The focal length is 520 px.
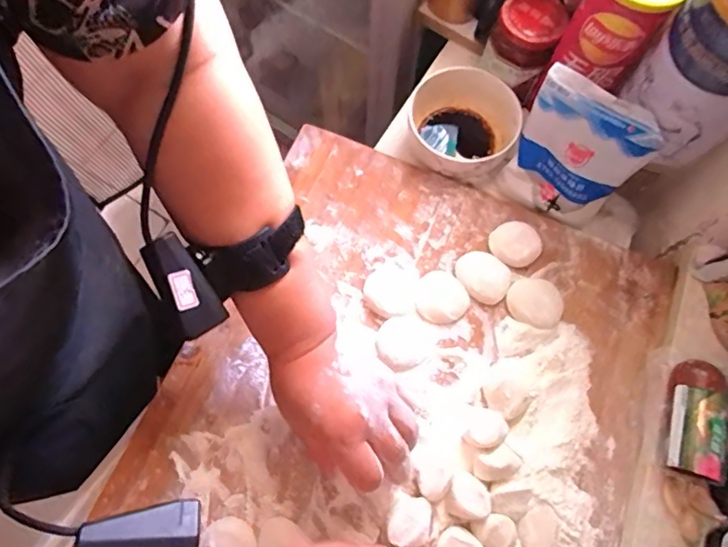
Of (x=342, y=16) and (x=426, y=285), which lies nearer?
(x=426, y=285)

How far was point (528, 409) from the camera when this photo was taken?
1.489 ft

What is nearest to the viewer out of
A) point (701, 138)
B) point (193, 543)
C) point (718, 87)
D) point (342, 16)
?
point (193, 543)

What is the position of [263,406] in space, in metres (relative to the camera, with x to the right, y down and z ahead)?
(-0.087, 0.116, 0.451)

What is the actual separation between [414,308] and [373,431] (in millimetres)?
141

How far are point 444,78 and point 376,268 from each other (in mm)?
209

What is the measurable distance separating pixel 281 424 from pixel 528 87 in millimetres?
407

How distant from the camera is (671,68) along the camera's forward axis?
382 millimetres

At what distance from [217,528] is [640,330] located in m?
0.41

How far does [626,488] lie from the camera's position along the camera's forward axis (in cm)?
44.7

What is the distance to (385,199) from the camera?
519mm

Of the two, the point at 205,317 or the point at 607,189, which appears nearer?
the point at 205,317

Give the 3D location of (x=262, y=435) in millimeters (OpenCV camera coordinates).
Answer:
(-88, 139, 447)

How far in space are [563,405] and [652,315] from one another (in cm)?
12.5

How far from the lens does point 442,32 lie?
62.0 centimetres

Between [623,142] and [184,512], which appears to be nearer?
[184,512]

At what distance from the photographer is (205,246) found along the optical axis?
13.57 inches

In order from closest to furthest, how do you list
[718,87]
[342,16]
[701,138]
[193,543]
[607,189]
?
[193,543] → [718,87] → [701,138] → [607,189] → [342,16]

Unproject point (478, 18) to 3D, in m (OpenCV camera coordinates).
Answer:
(0.133, -0.294, 0.599)

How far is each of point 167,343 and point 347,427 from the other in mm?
413

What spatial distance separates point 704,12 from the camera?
34.7 cm

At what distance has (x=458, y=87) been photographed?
0.54 metres

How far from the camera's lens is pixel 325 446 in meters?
0.37
